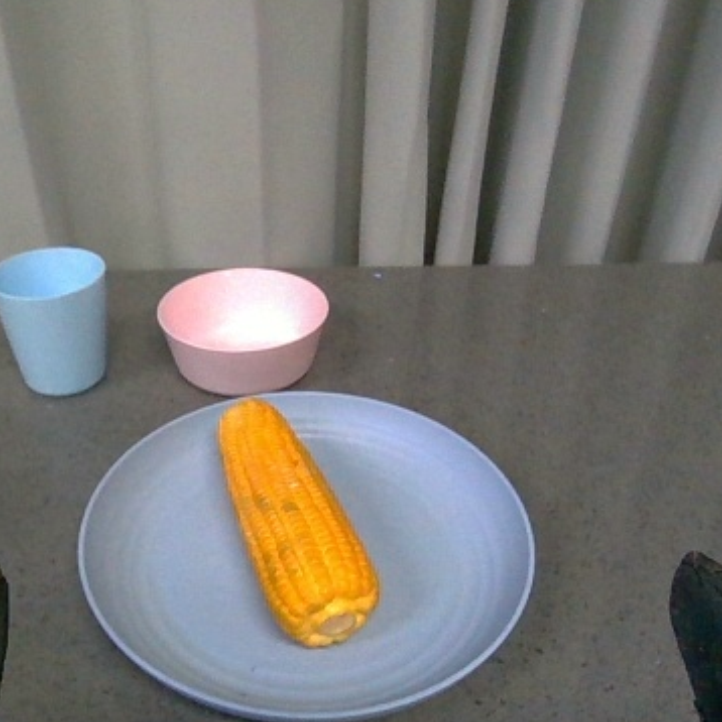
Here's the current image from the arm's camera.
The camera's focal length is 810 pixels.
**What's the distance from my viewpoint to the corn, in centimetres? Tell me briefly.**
It's about 37.4 cm away.

